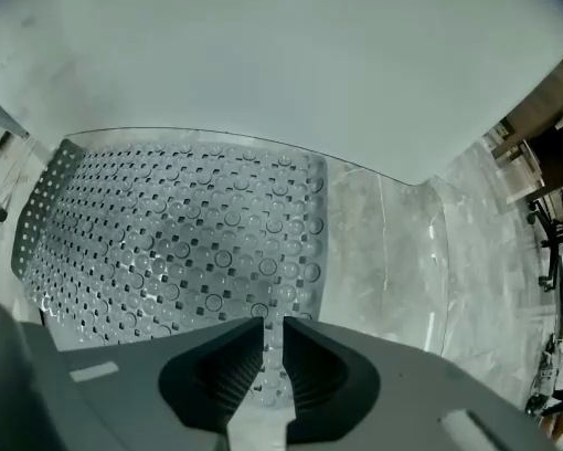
Estimate how far from the lens the point at (x=324, y=320) is. Measure in centimeters. Leave out the unit. Answer: 18.4
I'd like the distance from the camera to the point at (x=259, y=124). Measure in centimeters. Leave out the unit. Answer: 24.7
What's the depth of the point at (x=279, y=290) in this frame in centimeters? Leave out the unit. Answer: 18.4
